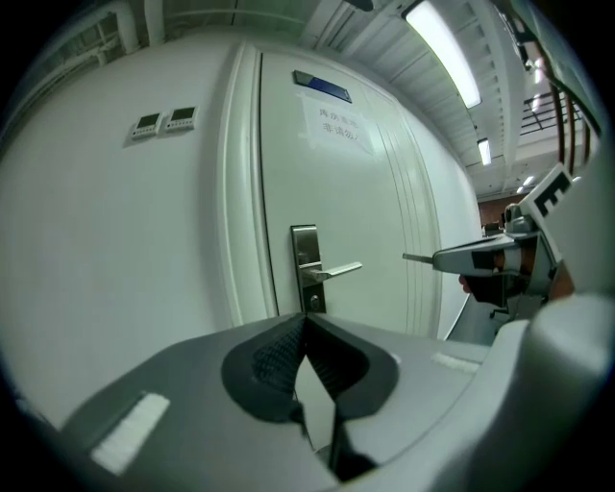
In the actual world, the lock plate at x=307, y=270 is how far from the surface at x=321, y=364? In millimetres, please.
262 millimetres.
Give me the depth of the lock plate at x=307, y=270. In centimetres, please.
35 centimetres.
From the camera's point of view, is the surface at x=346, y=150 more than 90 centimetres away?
Nope.
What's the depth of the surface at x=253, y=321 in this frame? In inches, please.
11 inches.
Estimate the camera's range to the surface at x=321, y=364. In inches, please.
3 inches.
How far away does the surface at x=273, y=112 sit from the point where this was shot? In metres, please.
0.34 metres.
